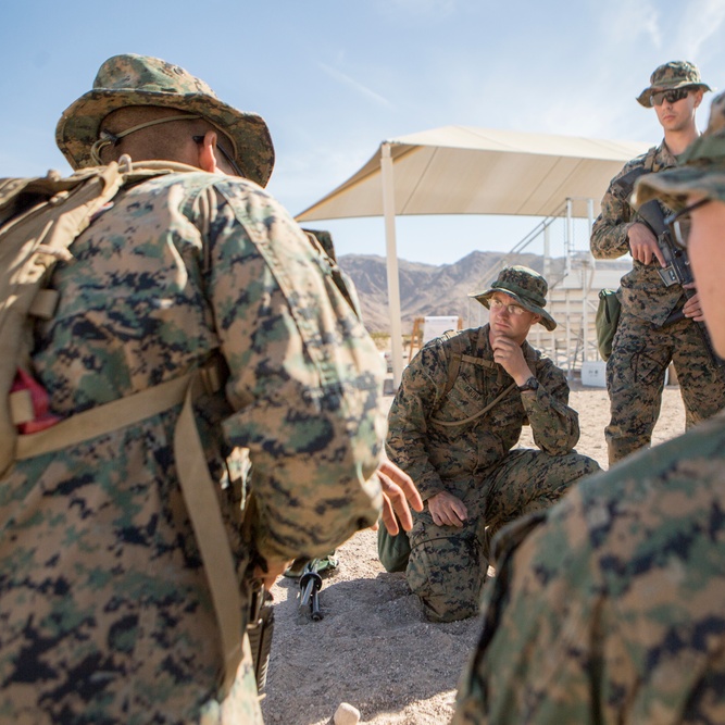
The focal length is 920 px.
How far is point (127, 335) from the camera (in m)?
1.57
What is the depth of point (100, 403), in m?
1.56
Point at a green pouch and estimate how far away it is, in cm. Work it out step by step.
Position in the image: (607, 321)
Endpoints: (603, 358), (610, 289)
Size in pixels = √((610 - 603)² + (358 - 289)²) = 69 px
Real size ≈ 26.9 cm
Distance from the camera = focal length × real size / size in pixels = 920 × 26.9 / 69 = 358.7 cm
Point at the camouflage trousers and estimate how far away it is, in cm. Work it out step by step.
Position in the image: (487, 514)
Endpoints: (417, 595), (570, 453)
Size in pixels = √((570 - 417)² + (595 - 453)²) = 209 px
Real size ≈ 72.6 cm
Distance from the camera = focal length × real size / size in pixels = 920 × 72.6 / 209 = 319.6 cm
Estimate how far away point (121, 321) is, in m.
1.57
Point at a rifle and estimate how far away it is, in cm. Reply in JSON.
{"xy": [675, 270], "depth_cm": 308.0}
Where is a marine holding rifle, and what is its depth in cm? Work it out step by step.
Position in the image: (647, 289)
Endpoints: (647, 446), (660, 67)
Size in pixels = √((660 - 647)² + (446 - 67)²) = 379 px
Real size ≈ 133.7 cm
Distance from the camera = focal length × real size / size in pixels = 920 × 133.7 / 379 = 324.5 cm
